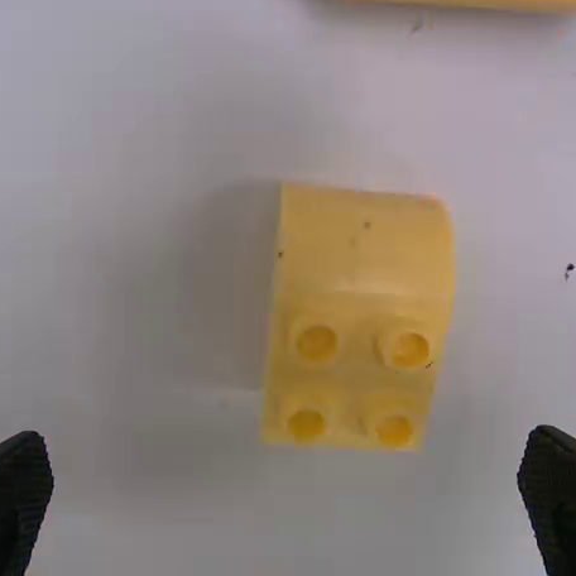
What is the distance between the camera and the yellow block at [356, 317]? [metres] 0.084
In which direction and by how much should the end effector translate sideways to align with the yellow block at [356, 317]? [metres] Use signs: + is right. +0.012
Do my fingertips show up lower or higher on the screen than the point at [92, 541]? higher
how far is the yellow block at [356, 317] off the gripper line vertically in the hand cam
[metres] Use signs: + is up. +0.029
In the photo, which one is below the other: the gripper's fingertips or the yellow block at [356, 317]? the gripper's fingertips
